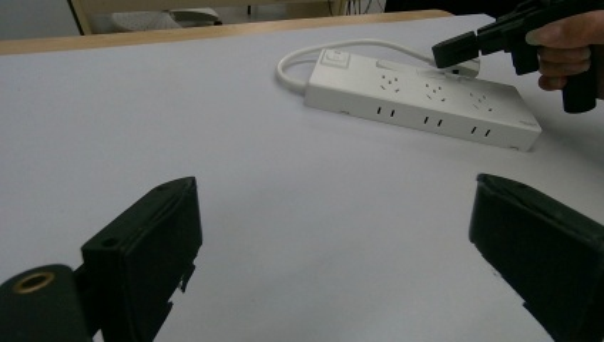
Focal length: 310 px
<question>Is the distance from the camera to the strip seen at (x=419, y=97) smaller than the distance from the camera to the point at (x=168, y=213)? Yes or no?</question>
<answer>No</answer>
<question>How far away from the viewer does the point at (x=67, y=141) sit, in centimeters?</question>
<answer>~23.3 centimeters</answer>
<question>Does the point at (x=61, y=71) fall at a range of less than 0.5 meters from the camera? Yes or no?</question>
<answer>Yes</answer>
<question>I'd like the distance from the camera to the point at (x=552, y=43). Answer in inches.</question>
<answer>~10.0 inches</answer>
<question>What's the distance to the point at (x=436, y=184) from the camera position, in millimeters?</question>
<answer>~242 millimeters</answer>
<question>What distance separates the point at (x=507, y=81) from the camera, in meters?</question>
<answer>~0.398 meters</answer>
